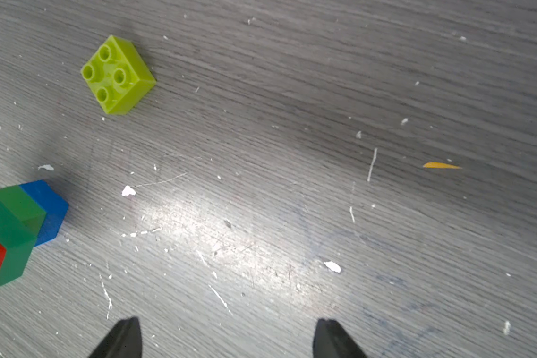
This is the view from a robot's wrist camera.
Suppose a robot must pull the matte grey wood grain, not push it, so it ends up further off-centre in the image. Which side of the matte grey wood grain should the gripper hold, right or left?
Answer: right
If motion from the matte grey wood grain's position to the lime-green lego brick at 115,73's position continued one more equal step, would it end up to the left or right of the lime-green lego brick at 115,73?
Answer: left
